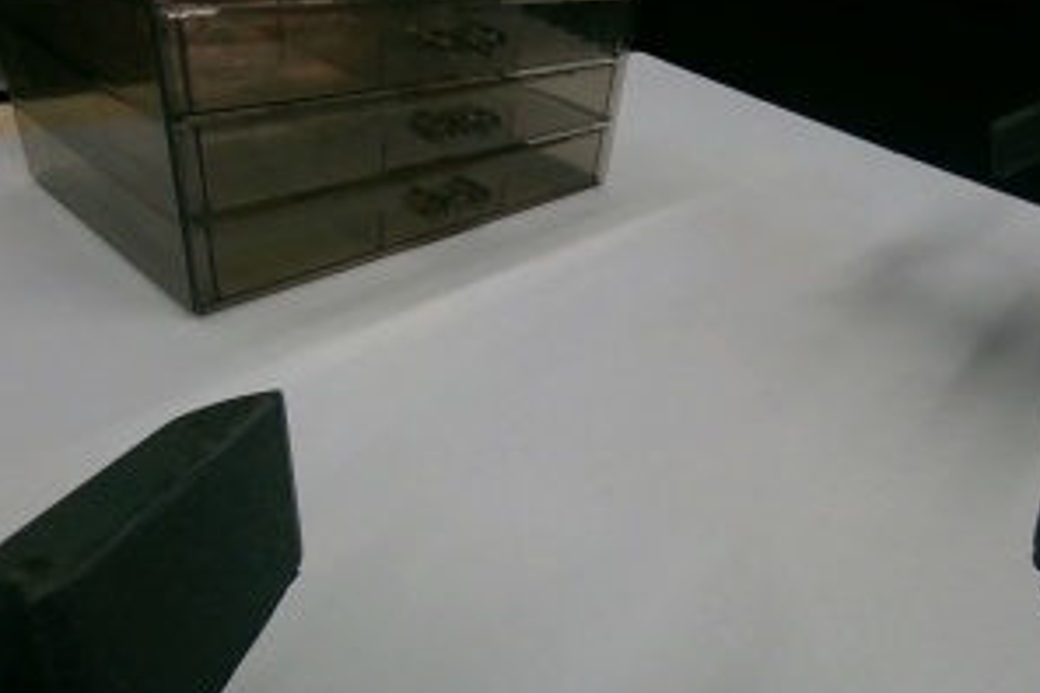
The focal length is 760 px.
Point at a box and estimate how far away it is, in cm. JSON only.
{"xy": [302, 106], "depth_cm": 26.1}
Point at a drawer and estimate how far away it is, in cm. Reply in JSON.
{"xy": [302, 236], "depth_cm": 28.7}
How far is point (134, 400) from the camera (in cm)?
23.4
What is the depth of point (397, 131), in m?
0.297
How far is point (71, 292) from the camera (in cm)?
26.9
